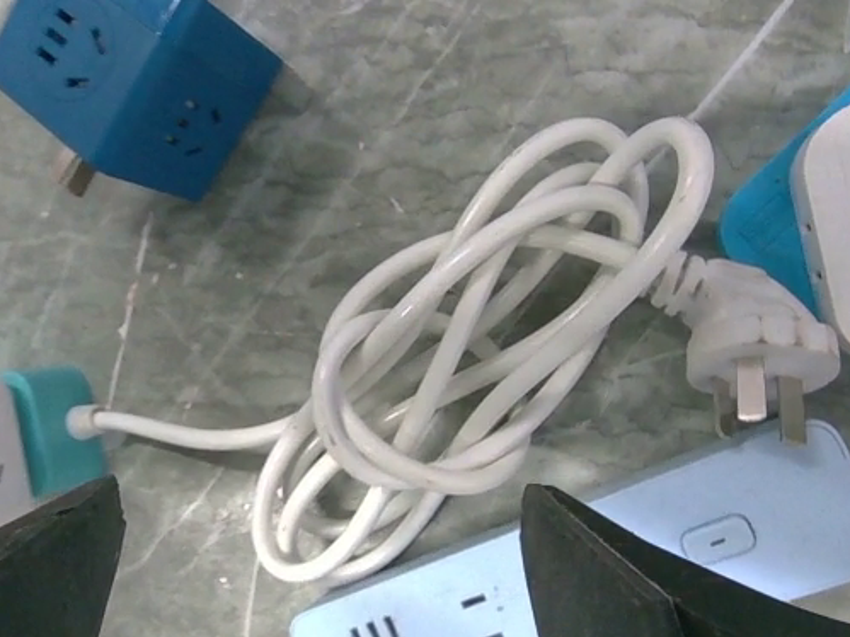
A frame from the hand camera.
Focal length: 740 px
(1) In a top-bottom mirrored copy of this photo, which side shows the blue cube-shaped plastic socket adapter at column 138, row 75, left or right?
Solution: Left.
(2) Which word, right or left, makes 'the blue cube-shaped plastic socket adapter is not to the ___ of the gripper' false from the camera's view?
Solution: Left.
